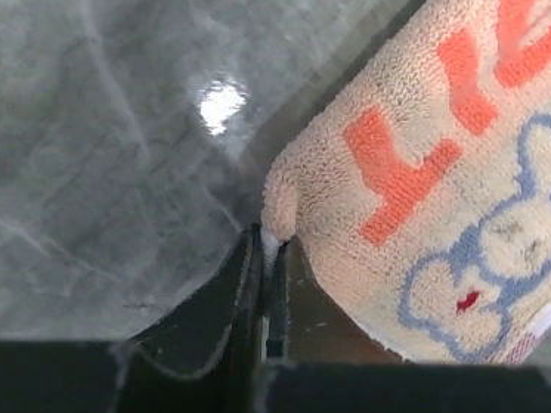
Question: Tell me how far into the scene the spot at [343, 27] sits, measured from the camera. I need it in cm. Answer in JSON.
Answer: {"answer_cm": 14.3}

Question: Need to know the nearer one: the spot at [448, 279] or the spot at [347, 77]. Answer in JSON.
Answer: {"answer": "spot at [347, 77]"}

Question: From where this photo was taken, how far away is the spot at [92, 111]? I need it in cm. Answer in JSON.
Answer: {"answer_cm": 13.4}

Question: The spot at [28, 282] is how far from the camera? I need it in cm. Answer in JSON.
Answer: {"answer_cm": 14.6}

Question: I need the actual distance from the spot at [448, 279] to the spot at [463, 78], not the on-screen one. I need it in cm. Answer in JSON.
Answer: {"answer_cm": 6.2}

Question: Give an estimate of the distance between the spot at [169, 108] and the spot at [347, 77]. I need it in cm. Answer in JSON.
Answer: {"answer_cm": 4.7}

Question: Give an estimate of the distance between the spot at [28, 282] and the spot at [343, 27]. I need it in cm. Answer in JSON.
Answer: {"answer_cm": 10.1}

